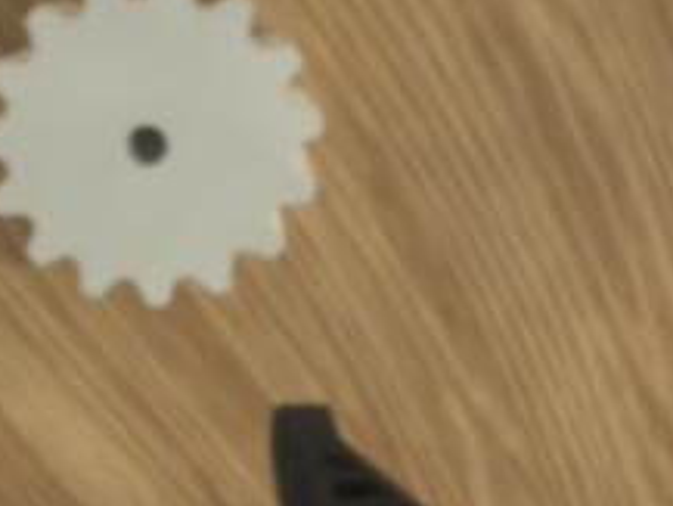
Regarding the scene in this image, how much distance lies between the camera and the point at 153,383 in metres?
0.14

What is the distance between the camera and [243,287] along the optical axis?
138 mm

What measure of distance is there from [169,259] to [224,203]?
1.2 centimetres

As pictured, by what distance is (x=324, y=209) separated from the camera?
0.443 ft

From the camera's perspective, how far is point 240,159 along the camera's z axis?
0.11 m

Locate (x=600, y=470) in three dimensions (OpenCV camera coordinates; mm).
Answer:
(62, 47, 165)

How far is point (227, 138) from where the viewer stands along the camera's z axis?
0.346 feet

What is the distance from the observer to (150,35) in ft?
0.33

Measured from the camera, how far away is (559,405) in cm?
15.7

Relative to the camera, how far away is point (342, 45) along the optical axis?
0.12 m

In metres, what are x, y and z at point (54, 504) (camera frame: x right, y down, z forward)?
(-0.059, 0.054, 0.150)
